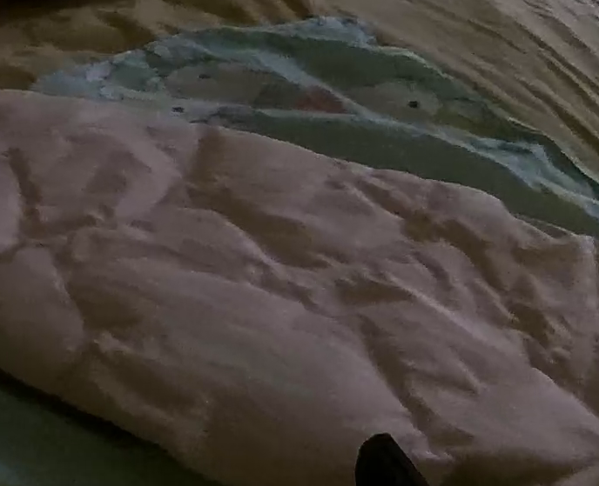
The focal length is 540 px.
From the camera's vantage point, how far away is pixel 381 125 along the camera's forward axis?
32.7cm

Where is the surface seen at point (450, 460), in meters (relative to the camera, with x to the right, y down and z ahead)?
(0.051, 0.066, 0.155)

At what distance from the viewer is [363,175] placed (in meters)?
0.260

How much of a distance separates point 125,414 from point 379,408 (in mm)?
81

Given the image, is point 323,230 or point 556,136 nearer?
point 323,230

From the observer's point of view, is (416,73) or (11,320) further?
(416,73)

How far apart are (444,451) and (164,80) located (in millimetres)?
297

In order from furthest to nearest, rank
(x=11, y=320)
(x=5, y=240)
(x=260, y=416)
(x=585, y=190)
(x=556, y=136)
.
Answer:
(x=556, y=136) → (x=585, y=190) → (x=5, y=240) → (x=11, y=320) → (x=260, y=416)

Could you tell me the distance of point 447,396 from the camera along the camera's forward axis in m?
0.170

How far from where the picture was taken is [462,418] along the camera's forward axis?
0.542ft

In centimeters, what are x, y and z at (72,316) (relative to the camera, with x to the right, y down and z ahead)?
(-8.1, 2.6, 17.8)

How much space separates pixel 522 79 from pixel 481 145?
0.444 feet

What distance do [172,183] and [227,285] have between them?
0.079 metres

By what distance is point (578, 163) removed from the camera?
34.1 cm

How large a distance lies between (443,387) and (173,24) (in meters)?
0.360

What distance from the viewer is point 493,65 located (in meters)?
0.426

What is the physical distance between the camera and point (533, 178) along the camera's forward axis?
30.4 cm

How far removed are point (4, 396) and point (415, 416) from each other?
5.95 inches

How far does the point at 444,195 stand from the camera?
24.8 cm

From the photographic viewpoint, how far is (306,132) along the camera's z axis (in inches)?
12.74

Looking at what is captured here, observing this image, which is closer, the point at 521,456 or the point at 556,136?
the point at 521,456

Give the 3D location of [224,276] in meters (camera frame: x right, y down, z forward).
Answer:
(-0.028, 0.012, 0.198)

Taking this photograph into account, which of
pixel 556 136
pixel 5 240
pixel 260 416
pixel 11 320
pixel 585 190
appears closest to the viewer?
pixel 260 416
